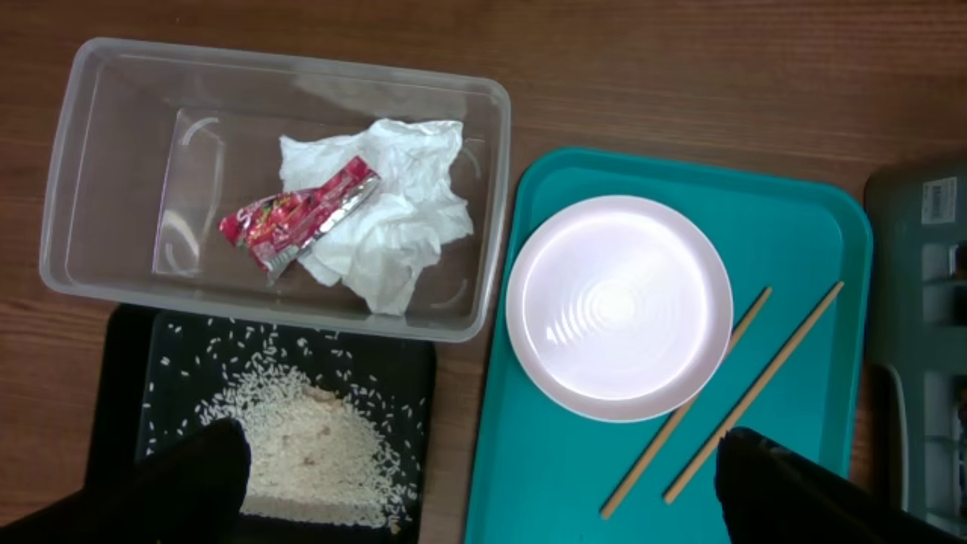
Scanning the photo from its left edge to its right, does the centre come after or before the red wrapper? After
Would turning the camera right swing it toward or away from the red wrapper? Away from
